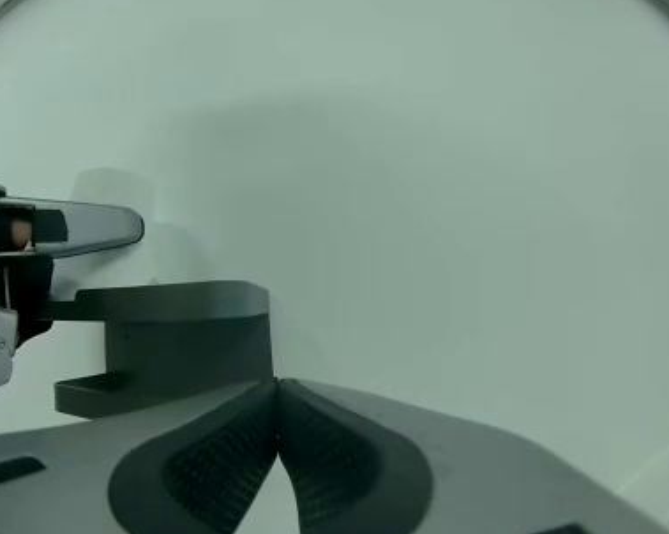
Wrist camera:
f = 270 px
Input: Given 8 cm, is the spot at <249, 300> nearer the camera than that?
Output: no
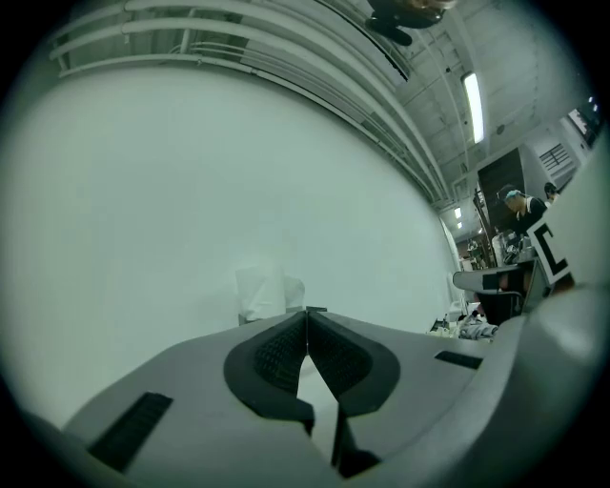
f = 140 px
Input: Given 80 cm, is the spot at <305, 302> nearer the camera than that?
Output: yes
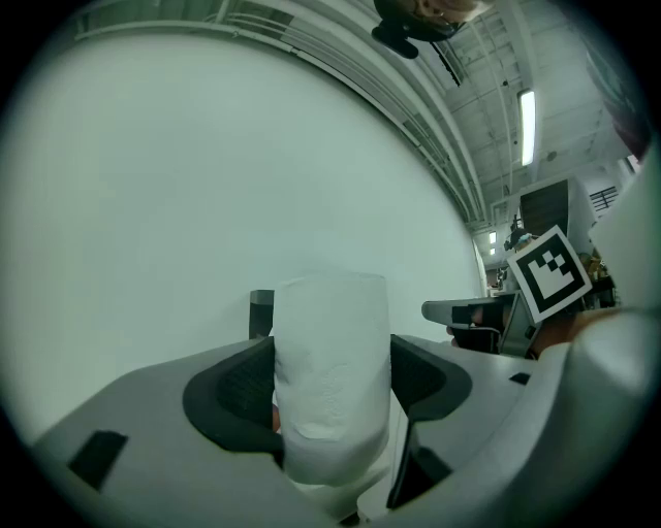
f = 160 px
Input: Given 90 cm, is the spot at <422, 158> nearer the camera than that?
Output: no
